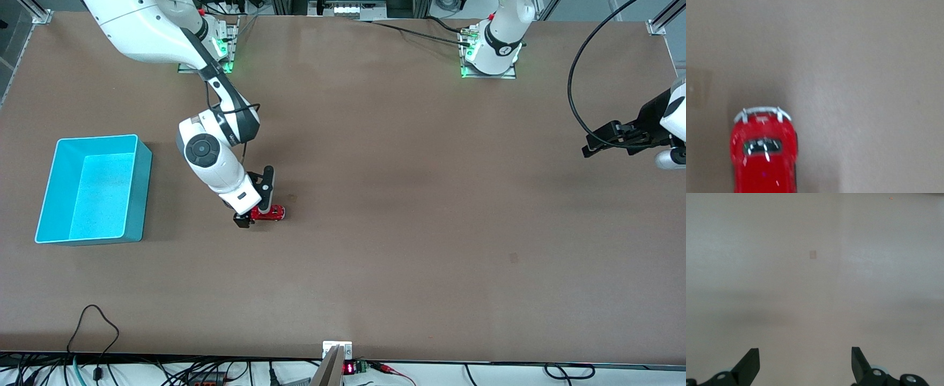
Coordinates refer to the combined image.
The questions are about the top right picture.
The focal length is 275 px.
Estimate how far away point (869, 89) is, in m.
0.204
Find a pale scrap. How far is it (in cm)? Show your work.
Position in the image: (692, 85)
Opposite edges: (690, 107), (696, 68)
Apparent span = √((696 - 690)² + (107 - 68)²) = 39 px
Real span ≈ 2.8 cm
Depth = focal length · real span / apparent span = 275 · 2.8 / 39 = 19.7 cm
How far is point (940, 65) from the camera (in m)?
0.207
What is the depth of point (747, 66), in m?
0.196
